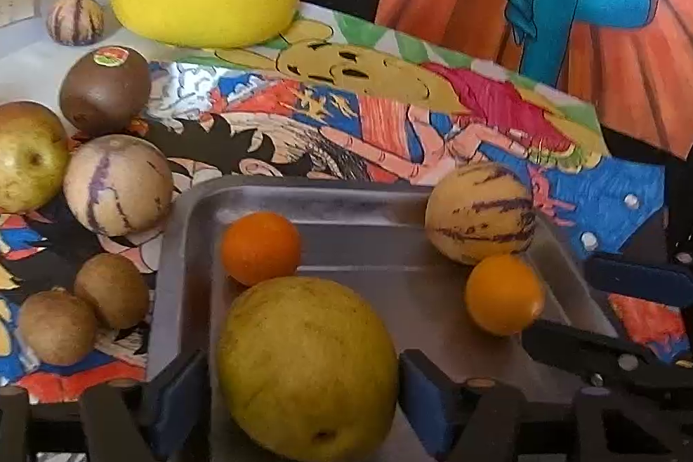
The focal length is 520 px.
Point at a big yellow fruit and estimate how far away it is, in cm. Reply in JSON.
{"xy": [308, 368], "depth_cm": 11.6}
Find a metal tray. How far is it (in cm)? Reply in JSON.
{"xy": [185, 239], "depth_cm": 21.9}
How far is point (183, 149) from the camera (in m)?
0.300
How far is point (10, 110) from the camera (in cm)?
20.4
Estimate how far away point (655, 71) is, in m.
0.660
